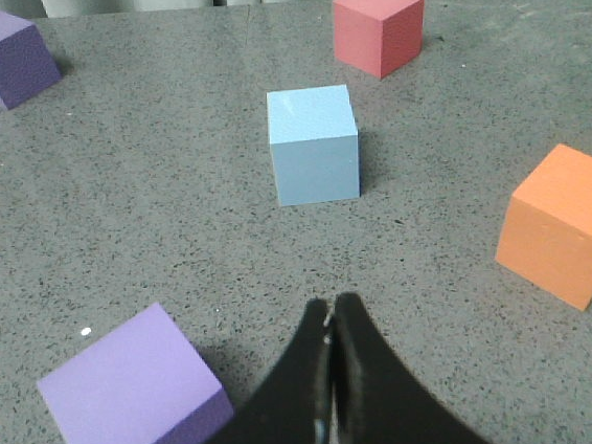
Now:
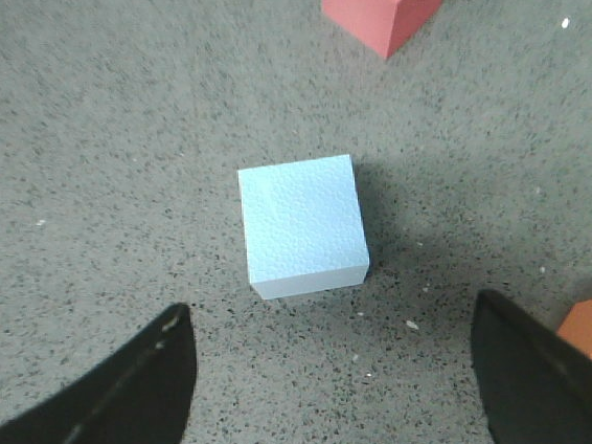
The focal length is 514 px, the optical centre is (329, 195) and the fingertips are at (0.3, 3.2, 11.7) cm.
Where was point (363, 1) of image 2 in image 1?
[361, 31]
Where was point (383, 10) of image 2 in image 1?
[373, 32]
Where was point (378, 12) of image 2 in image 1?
[370, 36]
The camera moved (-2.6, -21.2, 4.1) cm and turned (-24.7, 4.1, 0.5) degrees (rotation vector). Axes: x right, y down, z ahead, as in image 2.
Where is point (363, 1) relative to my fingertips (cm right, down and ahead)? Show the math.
Same point in image 1: (361, 31)
Lens distortion: small
With the camera's turn undone = (361, 31) rotated by (24.7, -4.1, -0.5) degrees = (324, -274)
Shift in y = -274 - 1 = -275 px
Pixels from centre = -274 - 195 = -469 px
Depth = (focal length × move down - pixels from centre × move ahead) / shift = (514 × (-21.2) - (-469) × 4.1) / (-275) = (-10896.8 - (-1922.9)) / (-275) = -8973.9 / (-275) = 32.6 cm
Right of the camera ≈ 2.1 cm
Down from the camera ≈ -12.2 cm
From the fingertips = (right, down, depth) - fingertips = (2.1, -12.2, 32.6) - (0.3, 3.2, 11.7) = (1.8, -15.4, 20.9) cm
Between the fingers? no
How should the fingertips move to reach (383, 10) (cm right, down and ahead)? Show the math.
Same point in image 1: (373, 32)
Lens distortion: small
With the camera's turn undone = (373, 32) rotated by (24.7, -4.1, -0.5) degrees = (340, -272)
Shift in y = -272 - 10 = -282 px
Pixels from centre = -272 - 195 = -467 px
Depth = (focal length × move down - pixels from centre × move ahead) / shift = (514 × (-21.2) - (-467) × 4.1) / (-282) = (-10896.8 - (-1914.7)) / (-282) = -8982.1 / (-282) = 31.9 cm
Right of the camera = (x - centre x) × depth / focal length = (383 - 329) × 31.9 / 514 = 3.4 cm
Down from the camera = (y - centre y) × depth / focal length = (10 - 195) × 31.9 / 514 = -11.5 cm
From the fingertips = (right, down, depth) - fingertips = (3.4, -11.5, 31.9) - (0.3, 3.2, 11.7) = (3.1, -14.7, 20.2) cm
Between the fingers? no
